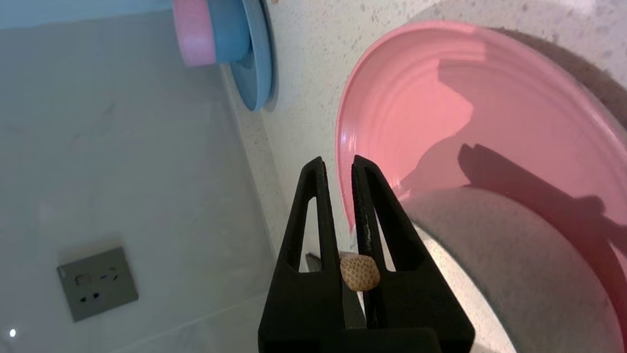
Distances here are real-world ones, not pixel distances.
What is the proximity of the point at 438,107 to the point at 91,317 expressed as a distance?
54.3 centimetres

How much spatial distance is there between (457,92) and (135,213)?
1.622 ft

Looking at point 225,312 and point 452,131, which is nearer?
point 452,131

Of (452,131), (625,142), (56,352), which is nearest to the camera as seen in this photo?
(625,142)

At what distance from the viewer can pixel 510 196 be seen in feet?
0.497

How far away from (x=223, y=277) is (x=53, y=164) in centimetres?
29.9

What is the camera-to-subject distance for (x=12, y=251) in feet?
1.467

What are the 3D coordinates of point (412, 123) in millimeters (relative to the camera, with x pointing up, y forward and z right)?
(30, 195, 55)

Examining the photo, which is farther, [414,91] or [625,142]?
[414,91]

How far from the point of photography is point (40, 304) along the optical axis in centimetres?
45.3

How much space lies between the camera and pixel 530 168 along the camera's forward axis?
14.0cm

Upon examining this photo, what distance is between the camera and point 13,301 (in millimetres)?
442

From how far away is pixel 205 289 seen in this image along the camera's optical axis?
53.5cm

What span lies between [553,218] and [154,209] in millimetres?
514

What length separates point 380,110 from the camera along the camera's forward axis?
216 millimetres

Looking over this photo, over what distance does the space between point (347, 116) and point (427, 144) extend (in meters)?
0.063

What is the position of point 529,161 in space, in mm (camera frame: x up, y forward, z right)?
(6, 139, 86)

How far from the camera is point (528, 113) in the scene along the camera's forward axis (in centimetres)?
13.2

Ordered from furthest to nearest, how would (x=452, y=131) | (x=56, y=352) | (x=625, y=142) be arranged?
(x=56, y=352)
(x=452, y=131)
(x=625, y=142)

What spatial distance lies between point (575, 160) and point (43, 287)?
0.599 meters

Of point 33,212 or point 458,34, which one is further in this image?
point 33,212

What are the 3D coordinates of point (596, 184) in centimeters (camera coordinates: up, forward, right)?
(-0.3, 11.7, 9.6)

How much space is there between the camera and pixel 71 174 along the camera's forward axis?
48.1 centimetres
